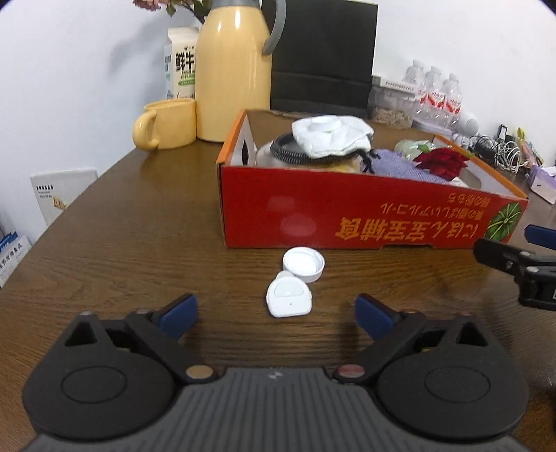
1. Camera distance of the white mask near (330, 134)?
222 mm.
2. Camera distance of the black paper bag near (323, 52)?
447 mm.
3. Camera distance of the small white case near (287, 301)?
150 mm.
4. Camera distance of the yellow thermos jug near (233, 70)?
353 mm.
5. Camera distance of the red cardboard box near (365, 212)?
183 mm.
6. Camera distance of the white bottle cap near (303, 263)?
181 mm.
